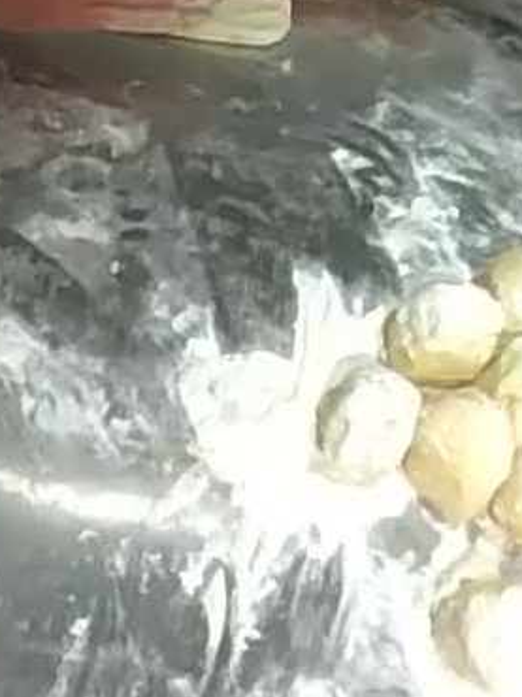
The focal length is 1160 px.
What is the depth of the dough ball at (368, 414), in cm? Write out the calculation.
Endpoints: (366, 359), (366, 484)
Physical span: about 6.3 cm
Apparent span = 484 - 359 = 125 px
Distance from the camera = focal length * physical span / apparent span = 1160 * 6.3 / 125 = 58.5 cm
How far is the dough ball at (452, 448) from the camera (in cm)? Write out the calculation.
Endpoints: (458, 389), (458, 525)
Physical span: about 6.7 cm
Apparent span = 525 - 389 = 136 px
Distance from the camera = focal length * physical span / apparent span = 1160 * 6.7 / 136 = 57.1 cm
